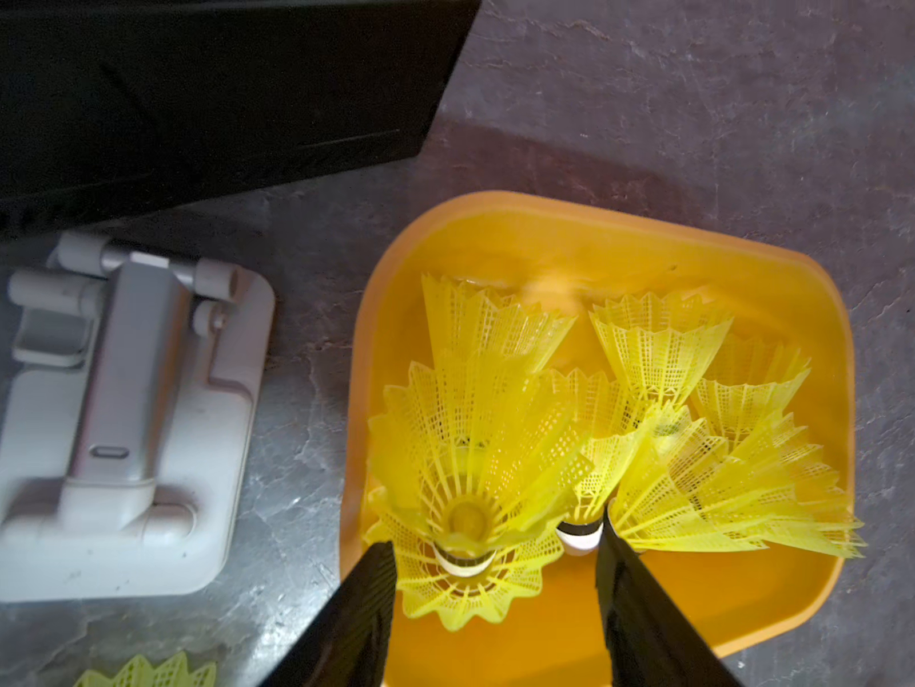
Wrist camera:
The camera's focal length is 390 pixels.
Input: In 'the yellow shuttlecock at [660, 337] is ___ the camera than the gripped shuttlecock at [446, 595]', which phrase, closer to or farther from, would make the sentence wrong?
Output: closer to
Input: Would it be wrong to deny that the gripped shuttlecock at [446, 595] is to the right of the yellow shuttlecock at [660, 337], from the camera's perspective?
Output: no
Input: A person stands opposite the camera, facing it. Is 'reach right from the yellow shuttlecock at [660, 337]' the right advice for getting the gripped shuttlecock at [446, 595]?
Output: yes
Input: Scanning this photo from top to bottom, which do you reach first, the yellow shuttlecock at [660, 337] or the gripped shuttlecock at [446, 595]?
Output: the yellow shuttlecock
